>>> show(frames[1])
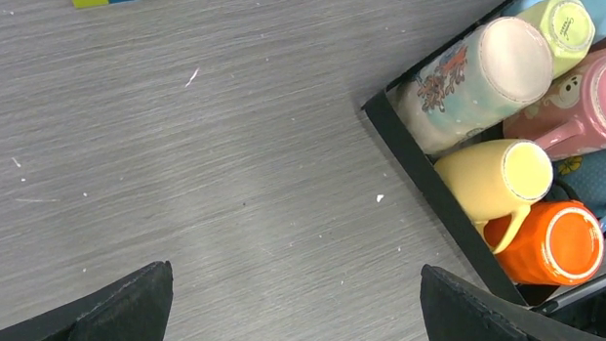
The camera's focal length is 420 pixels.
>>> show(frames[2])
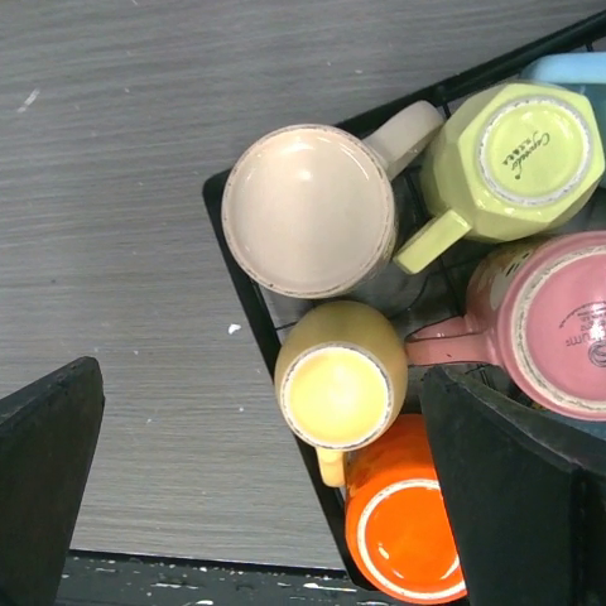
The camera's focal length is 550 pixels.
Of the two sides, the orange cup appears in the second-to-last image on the right.
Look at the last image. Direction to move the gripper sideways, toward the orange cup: right.
